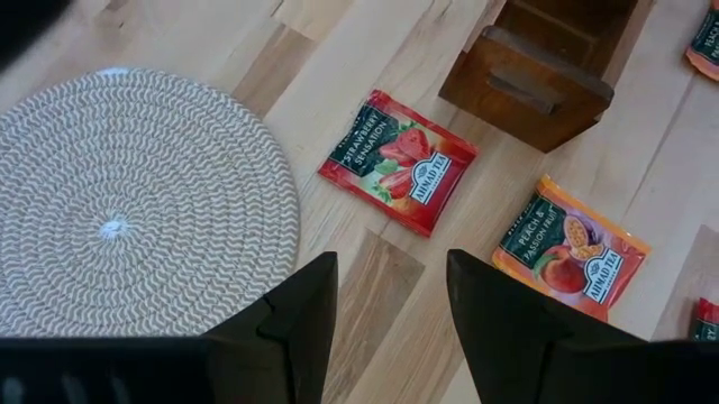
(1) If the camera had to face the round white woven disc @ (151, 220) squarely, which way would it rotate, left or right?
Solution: left
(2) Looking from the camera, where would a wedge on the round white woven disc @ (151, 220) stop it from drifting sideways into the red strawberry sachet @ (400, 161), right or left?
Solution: right
